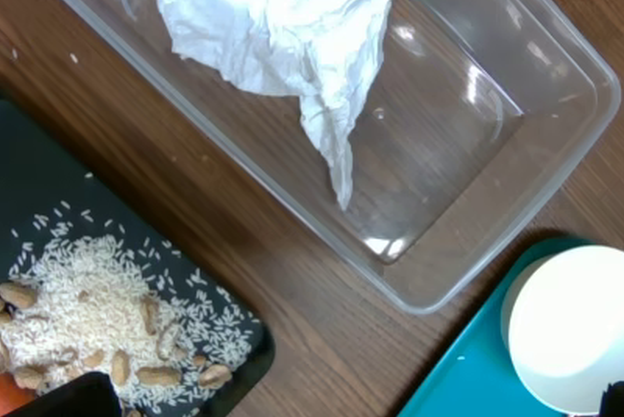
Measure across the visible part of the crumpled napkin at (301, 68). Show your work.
True size: about 13.5 cm
Opposite edges: (172, 45), (373, 81)
Size in the image = sqrt((373 - 172)^2 + (81 - 45)^2) = 204 px
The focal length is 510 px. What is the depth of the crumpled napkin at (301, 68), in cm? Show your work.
Distance from the camera = focal length * true size / size in the image = 510 * 13.5 / 204 = 33.8 cm
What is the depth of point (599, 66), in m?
0.29
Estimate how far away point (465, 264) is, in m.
0.29
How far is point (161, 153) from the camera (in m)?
0.36
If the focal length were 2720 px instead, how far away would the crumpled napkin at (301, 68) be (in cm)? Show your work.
Distance from the camera = focal length * true size / size in the image = 2720 * 13.5 / 204 = 180.0 cm
